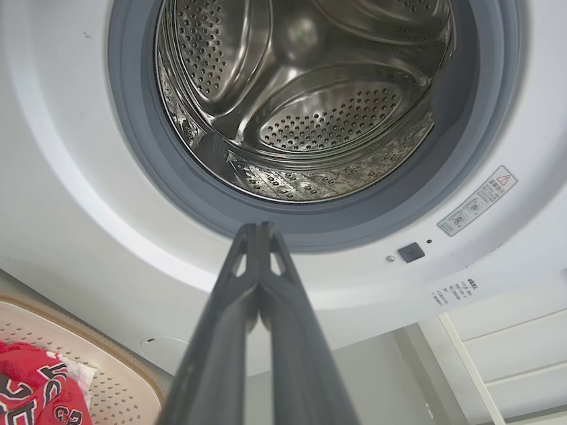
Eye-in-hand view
Does the camera see the surface at (0, 11) from a shorter distance than the basket at (124, 399)?
yes
Does the camera see the surface at (300, 174) from a shorter distance than the surface at (149, 402)?
no
Does the camera see the surface at (55, 141) from a shorter distance than the surface at (248, 115)?
yes
Does the camera see the surface at (325, 29) from a shorter distance than the surface at (302, 220)?
no
What is the true 3D distance from the surface at (302, 220) to the basket at (124, 399) in centimeters?
around 32.6 centimetres
